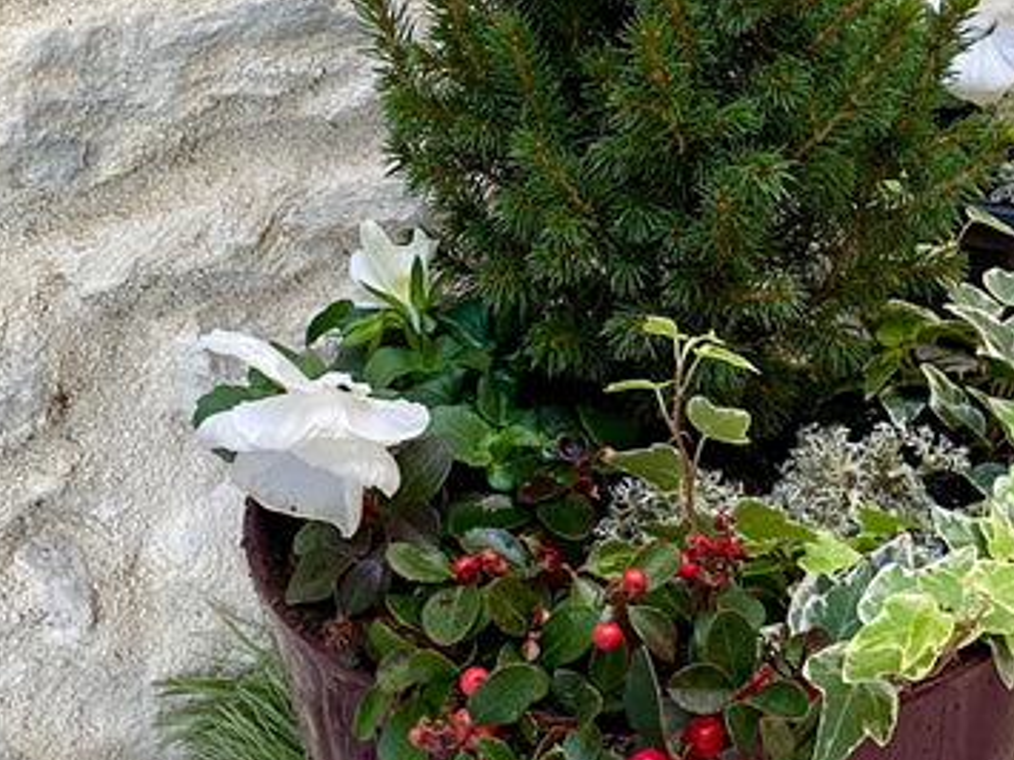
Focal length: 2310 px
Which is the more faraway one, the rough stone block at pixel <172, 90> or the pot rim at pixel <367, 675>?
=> rough stone block
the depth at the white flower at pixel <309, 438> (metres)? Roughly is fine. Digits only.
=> 0.72
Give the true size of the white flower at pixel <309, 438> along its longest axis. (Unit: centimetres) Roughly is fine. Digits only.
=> 8
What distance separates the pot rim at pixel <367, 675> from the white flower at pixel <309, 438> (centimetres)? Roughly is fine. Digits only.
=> 8
